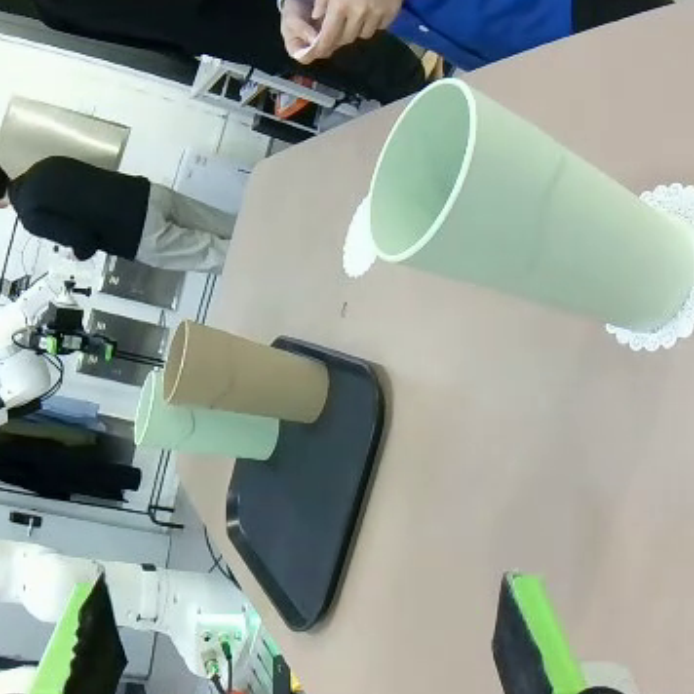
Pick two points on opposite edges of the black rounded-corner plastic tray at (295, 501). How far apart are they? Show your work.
Actual size ~ 26.0 cm
Opposite edges: (267, 593), (339, 354)
Size in the image = sqrt((339 - 267)**2 + (593 - 354)**2) = 250 px
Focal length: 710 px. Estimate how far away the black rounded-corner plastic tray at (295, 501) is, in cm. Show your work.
Depth = focal length * actual size / size in the image = 710 * 26.0 / 250 = 73.8 cm
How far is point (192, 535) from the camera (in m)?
4.153
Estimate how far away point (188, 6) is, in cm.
209.4
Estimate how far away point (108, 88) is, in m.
4.097
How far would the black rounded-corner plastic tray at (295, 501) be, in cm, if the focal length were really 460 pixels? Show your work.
Depth = focal length * actual size / size in the image = 460 * 26.0 / 250 = 47.8 cm
